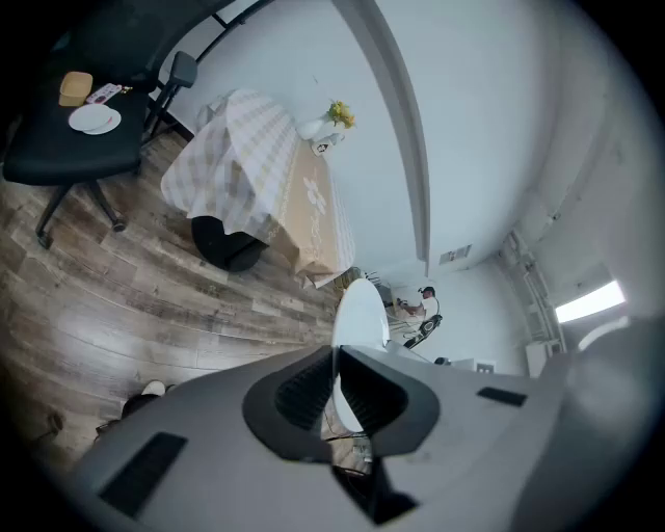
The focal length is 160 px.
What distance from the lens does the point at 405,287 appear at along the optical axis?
3.174 meters

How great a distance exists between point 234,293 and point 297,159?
2.843 feet

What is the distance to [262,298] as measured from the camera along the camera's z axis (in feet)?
3.620

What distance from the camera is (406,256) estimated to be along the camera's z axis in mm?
2468

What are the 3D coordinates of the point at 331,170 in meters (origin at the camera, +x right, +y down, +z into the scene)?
(-0.015, -0.792, 1.170)

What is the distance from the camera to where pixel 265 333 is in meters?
1.026

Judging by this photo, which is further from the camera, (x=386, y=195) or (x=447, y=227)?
(x=447, y=227)

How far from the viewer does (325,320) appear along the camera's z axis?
180.9 cm

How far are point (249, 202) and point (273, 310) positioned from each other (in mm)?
1008

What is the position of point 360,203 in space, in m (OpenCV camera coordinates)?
(0.268, -0.655, 1.525)

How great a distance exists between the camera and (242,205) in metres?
0.339

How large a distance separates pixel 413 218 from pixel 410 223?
3.53 inches

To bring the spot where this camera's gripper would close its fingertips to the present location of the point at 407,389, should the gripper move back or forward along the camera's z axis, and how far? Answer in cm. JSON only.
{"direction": "back", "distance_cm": 5.6}

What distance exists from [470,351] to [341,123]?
366.6 centimetres

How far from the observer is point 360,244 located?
211.8 centimetres

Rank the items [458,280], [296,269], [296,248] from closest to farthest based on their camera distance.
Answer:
[296,248], [296,269], [458,280]

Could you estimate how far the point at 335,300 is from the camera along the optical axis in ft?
7.136

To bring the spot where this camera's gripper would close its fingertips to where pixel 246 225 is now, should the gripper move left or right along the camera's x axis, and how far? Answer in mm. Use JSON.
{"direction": "left", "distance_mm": 237}

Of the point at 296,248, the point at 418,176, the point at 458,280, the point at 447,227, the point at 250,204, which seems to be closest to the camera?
the point at 250,204

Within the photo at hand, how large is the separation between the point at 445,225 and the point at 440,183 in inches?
27.25

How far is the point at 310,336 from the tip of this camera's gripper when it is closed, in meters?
1.515

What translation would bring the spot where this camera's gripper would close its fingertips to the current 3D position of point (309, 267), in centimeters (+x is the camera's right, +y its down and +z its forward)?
(-9.0, -5.1, 40.5)

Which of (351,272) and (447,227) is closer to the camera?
(447,227)

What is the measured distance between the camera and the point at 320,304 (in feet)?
5.939

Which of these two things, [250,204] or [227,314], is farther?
[227,314]

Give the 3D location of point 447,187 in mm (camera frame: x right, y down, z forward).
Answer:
(1071, -752, 1196)

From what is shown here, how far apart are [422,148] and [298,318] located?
5.905ft
